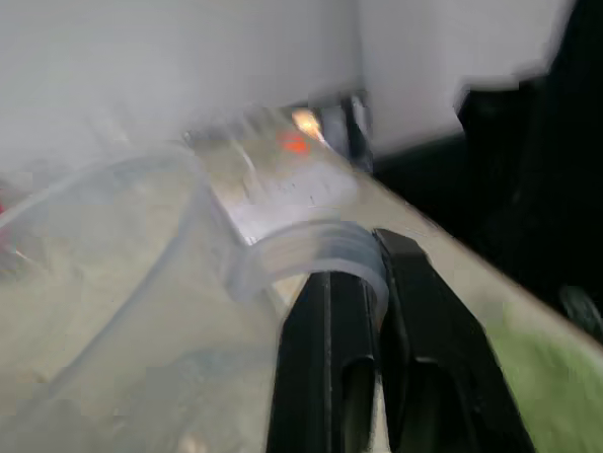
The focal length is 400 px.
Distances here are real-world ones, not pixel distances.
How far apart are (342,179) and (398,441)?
1.387 feet

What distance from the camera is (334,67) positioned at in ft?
2.728

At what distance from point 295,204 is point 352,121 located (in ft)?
1.681

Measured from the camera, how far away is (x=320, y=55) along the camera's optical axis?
0.814 meters

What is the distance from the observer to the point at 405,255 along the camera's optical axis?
7.7 centimetres

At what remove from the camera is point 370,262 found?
0.073m

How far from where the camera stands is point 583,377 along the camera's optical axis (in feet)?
0.765

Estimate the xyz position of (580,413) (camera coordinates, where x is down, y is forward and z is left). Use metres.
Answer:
(0.104, 0.220, -0.155)

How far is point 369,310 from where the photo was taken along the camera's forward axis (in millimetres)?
66

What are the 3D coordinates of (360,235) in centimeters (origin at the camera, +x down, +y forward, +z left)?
(0.2, 8.1, -1.2)

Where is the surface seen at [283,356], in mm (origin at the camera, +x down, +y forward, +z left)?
(20, 62, 3)

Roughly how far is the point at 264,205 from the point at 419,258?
1.187ft

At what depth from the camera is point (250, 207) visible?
0.421m

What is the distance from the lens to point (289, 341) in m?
0.064

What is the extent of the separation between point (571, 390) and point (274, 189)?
33.3cm

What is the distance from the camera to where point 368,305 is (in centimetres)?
6.7
